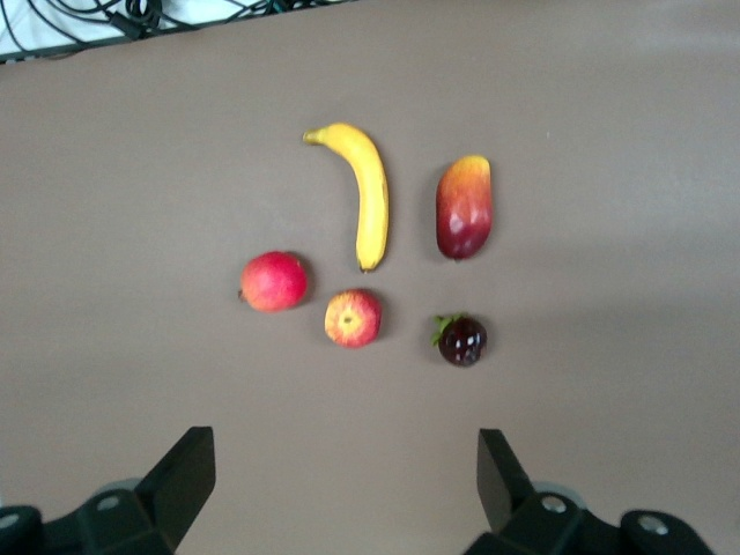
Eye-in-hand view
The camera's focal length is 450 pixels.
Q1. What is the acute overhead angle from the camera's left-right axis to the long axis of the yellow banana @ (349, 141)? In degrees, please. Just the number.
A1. 65

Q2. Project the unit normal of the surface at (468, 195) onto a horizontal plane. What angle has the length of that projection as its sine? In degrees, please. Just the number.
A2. 10

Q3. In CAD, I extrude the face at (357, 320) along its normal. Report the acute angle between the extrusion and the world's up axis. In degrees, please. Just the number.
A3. 6

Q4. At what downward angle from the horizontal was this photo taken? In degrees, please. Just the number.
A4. 81

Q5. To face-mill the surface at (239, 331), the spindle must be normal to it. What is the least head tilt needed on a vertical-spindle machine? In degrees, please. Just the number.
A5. 0

